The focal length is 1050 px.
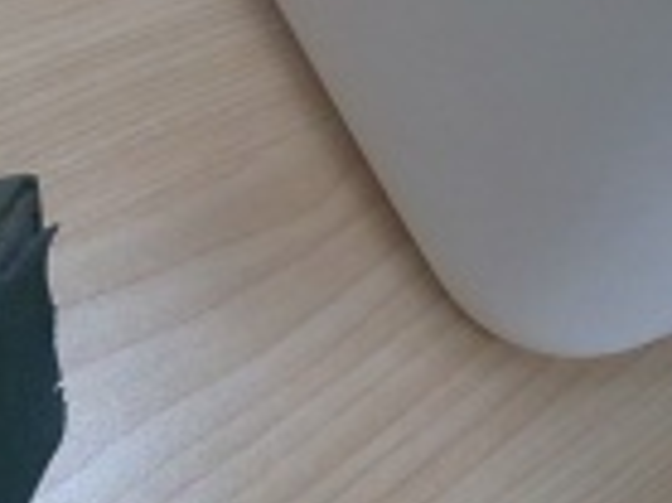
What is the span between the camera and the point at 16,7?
0.785 feet

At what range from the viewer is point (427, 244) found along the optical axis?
8.85 inches

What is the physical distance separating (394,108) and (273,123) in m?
0.038

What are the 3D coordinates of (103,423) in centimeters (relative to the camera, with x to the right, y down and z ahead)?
(-4.5, 3.3, 20.0)

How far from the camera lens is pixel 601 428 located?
0.759 ft

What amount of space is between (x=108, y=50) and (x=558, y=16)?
0.376 feet

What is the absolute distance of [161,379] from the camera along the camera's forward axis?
0.680ft

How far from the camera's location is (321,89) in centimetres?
25.4

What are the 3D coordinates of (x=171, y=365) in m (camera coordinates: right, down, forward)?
(-0.033, 0.023, 0.209)

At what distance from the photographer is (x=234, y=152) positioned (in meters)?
0.238

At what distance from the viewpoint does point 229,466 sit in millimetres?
203

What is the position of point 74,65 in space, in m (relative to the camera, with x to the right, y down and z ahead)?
(-0.059, -0.042, 0.237)

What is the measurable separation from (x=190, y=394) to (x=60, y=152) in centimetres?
6.1

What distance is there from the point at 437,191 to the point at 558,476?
6.6cm

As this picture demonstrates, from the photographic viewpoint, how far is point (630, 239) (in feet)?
0.613

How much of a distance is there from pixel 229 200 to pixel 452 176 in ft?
0.171

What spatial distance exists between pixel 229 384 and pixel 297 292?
27 mm

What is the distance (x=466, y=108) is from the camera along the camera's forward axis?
0.643 feet
